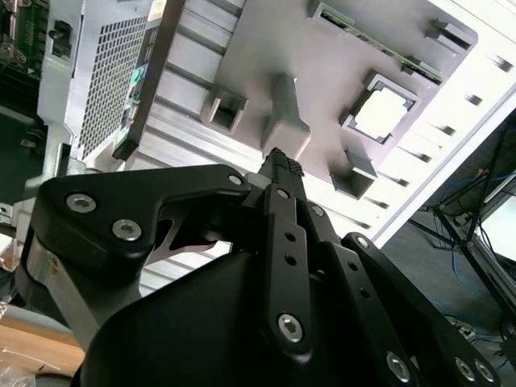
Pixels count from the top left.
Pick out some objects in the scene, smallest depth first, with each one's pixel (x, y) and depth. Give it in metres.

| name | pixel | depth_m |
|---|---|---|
| black metal frame | [293, 301] | 0.070 |
| gray plastic block | [285, 130] | 0.220 |
| green memory module | [342, 22] | 0.285 |
| gray plastic block | [447, 35] | 0.294 |
| green circuit board | [29, 39] | 0.313 |
| gray fixture board | [330, 66] | 0.327 |
| white square chip | [384, 109] | 0.333 |
| gray plastic block | [223, 109] | 0.343 |
| gray plastic block | [363, 174] | 0.352 |
| black metal frame | [484, 263] | 1.053 |

